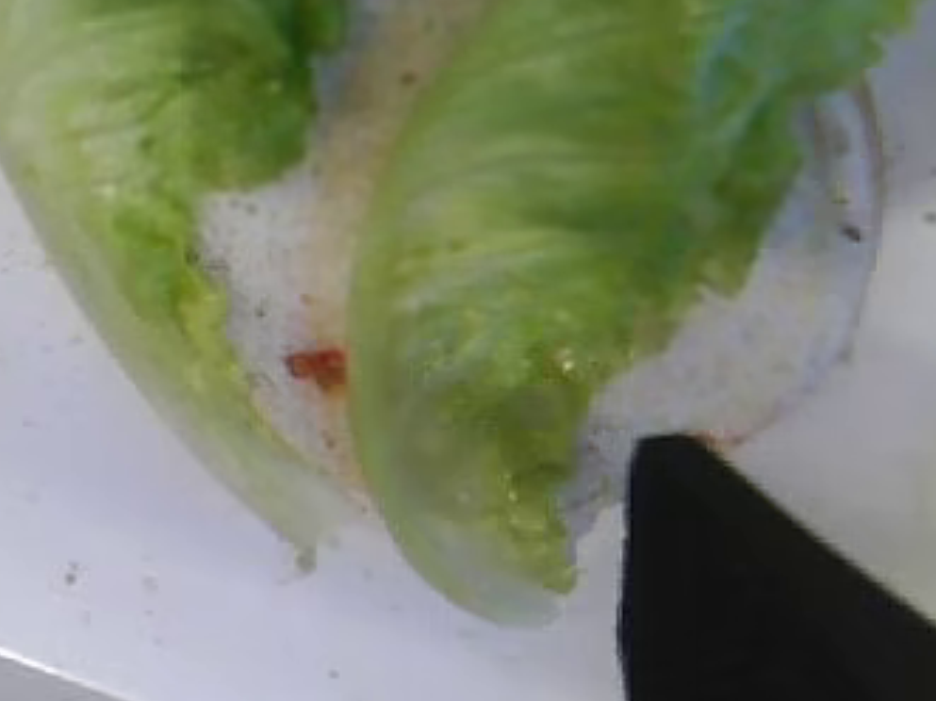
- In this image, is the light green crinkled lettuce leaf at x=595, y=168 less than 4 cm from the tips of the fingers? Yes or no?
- no
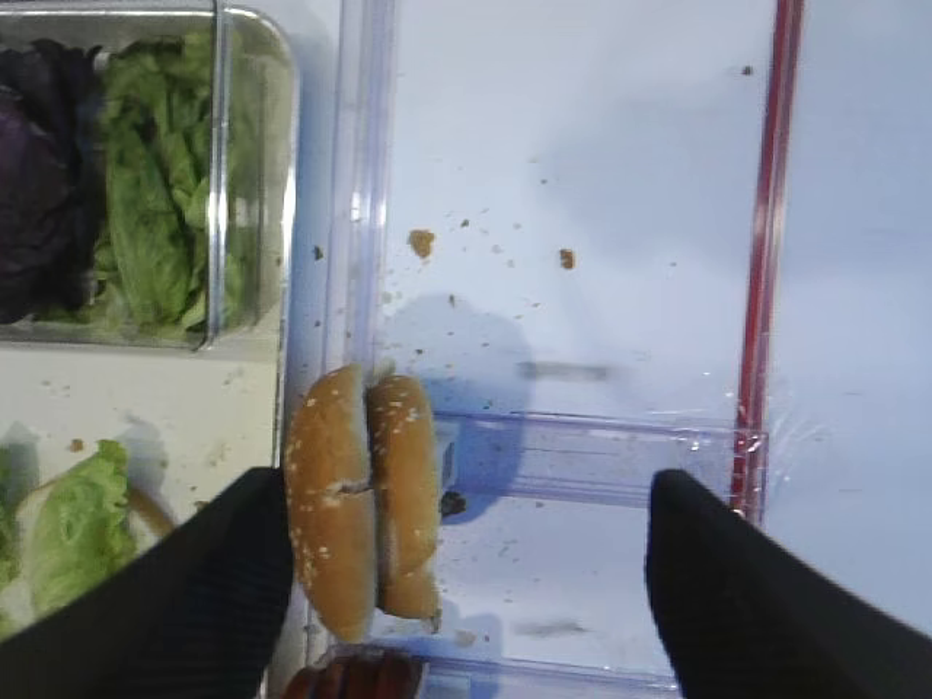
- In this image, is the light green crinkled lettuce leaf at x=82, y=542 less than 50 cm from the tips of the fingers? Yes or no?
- yes
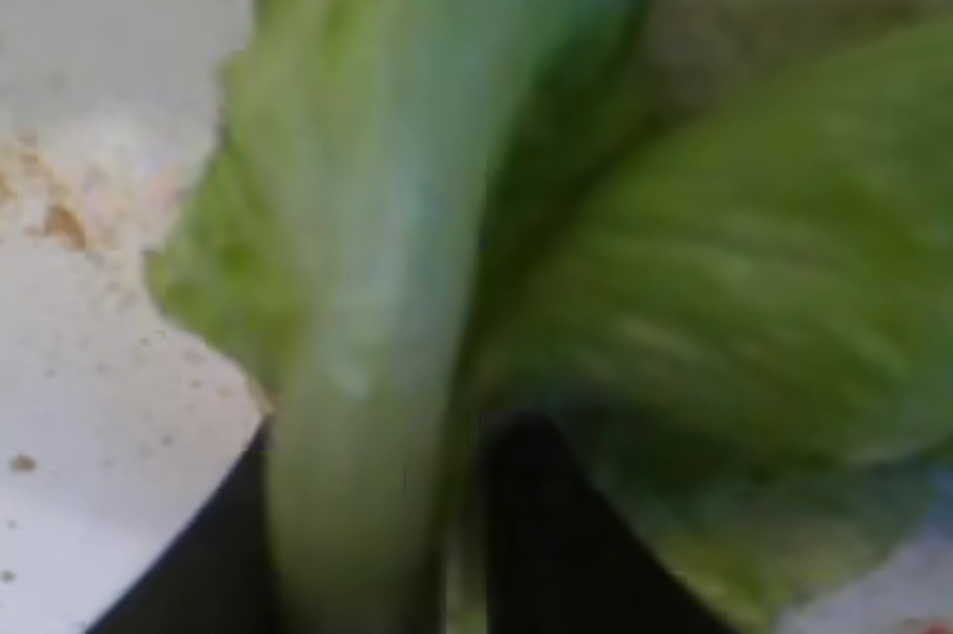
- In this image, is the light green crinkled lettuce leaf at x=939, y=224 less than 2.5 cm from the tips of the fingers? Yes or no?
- no
